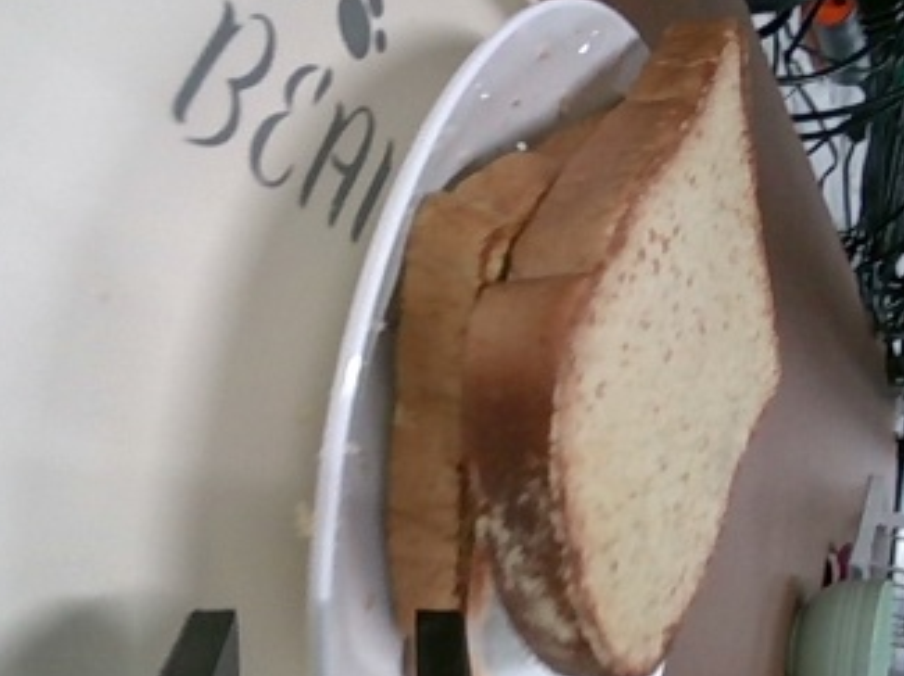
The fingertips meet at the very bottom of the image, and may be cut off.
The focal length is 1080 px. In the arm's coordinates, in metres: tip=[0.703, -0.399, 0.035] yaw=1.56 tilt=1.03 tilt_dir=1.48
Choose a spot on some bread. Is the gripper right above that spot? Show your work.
Bread: pixel (621, 357)
Going straight down, the gripper lands at: (319, 671)
Offset right in the image ≈ 0.077 m
Offset up in the image ≈ 0.035 m
Image right, in the arm's axes = (cos(yaw), sin(yaw)) = (cos(1.56), sin(1.56)) = (0.011, 1.000)
Image up, in the arm's axes = (-sin(yaw), cos(yaw)) = (-1.000, 0.011)
Move = offset right * image right + offset up * image up = 0.077 * (0.011, 1.000) + 0.035 * (-1.000, 0.011) = (-0.034, 0.077) m
Goal = tip + move = (0.703, -0.399) + (-0.034, 0.077) = (0.669, -0.322) m
Length of the move = sqrt((-0.034)^2 + 0.077^2) = 0.084 m
Lined up (within 0.02 m)? 0.084 >= 0.02, so no
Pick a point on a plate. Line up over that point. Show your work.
Plate: pixel (566, 57)
Going straight down, the gripper lands at: (319, 671)
Offset right in the image ≈ 0.116 m
Offset up in the image ≈ 0.094 m
Image right, in the arm's axes = (cos(yaw), sin(yaw)) = (cos(1.56), sin(1.56)) = (0.011, 1.000)
Image up, in the arm's axes = (-sin(yaw), cos(yaw)) = (-1.000, 0.011)
Move = offset right * image right + offset up * image up = 0.116 * (0.011, 1.000) + 0.094 * (-1.000, 0.011) = (-0.093, 0.117) m
Goal = tip + move = (0.703, -0.399) + (-0.093, 0.117) = (0.610, -0.282) m
Length of the move = sqrt((-0.093)^2 + 0.117^2) = 0.149 m
Lined up to begin with (within 0.02 m)? 0.149 >= 0.02, so no
